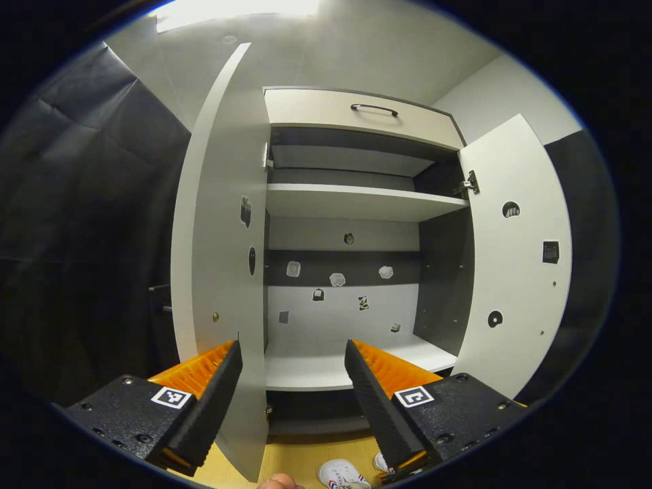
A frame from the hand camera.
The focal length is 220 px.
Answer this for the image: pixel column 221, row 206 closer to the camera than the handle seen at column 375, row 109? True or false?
true
